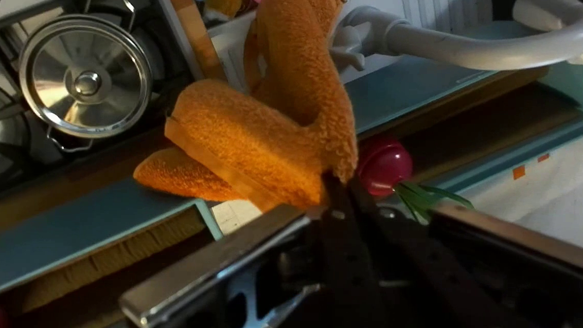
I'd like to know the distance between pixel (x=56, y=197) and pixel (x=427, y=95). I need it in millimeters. 363
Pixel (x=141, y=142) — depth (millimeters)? 374
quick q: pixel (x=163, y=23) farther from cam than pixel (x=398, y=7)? No
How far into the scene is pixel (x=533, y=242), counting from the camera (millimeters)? 103
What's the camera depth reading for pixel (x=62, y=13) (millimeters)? 318
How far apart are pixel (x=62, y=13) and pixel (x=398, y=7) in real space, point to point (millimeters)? 324
